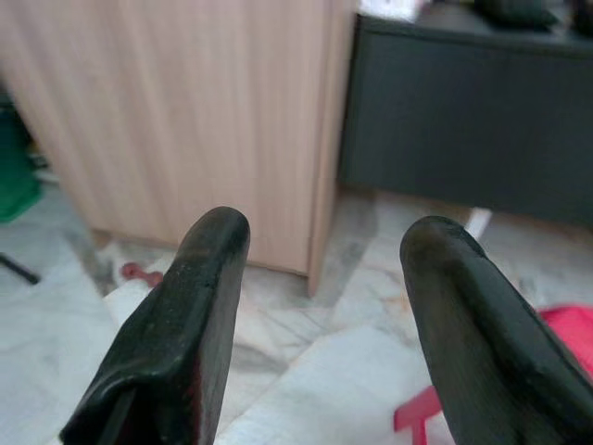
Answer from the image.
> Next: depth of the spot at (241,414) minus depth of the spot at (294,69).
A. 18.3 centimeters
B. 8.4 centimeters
A. 18.3 centimeters
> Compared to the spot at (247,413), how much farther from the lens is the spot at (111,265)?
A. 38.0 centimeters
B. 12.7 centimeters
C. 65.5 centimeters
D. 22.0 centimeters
D. 22.0 centimeters
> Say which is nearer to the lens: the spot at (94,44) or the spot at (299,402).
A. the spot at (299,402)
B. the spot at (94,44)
B. the spot at (94,44)
